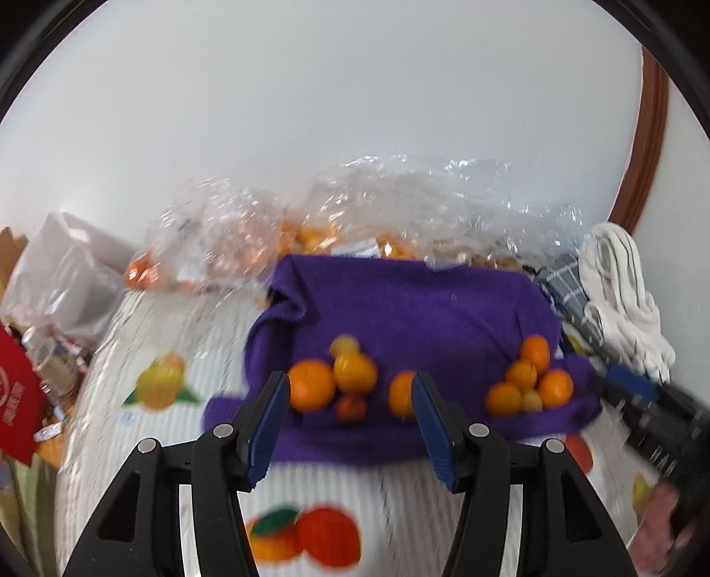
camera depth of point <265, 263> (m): 0.282
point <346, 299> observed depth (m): 0.302
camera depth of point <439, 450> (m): 0.075
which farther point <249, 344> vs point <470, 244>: point <470, 244>
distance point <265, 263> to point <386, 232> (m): 0.154
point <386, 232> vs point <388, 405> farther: point <386, 232>
